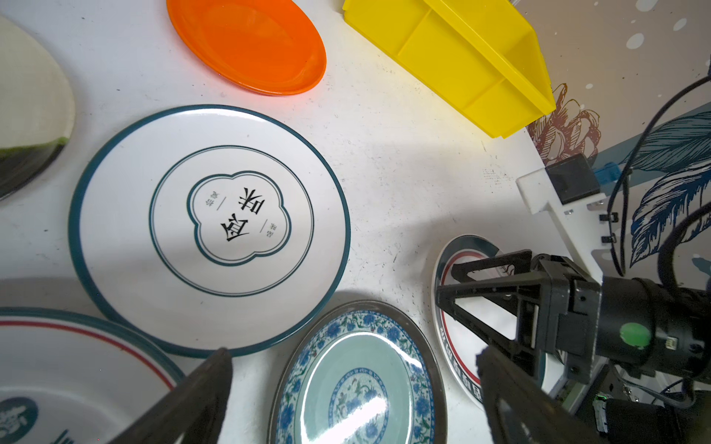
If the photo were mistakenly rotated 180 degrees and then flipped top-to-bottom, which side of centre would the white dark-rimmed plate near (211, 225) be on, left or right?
right
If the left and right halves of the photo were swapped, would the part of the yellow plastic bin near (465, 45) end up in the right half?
no
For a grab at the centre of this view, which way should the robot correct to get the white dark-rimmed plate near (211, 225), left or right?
left
